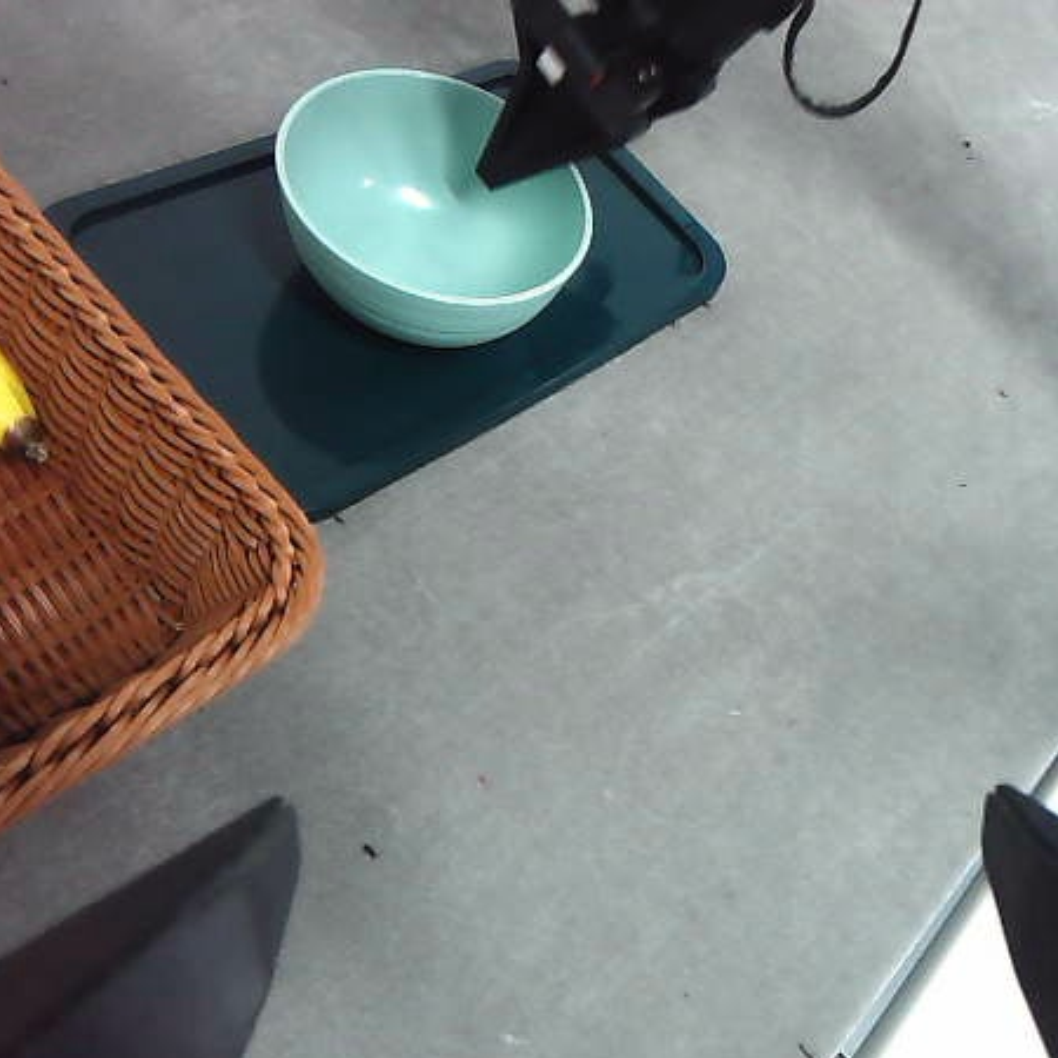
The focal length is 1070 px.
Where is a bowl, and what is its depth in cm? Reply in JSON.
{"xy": [431, 257], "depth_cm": 46.5}
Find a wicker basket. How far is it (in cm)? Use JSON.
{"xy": [149, 565], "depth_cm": 34.6}
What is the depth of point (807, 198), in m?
0.58
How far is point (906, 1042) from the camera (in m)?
0.37
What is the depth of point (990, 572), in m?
0.49
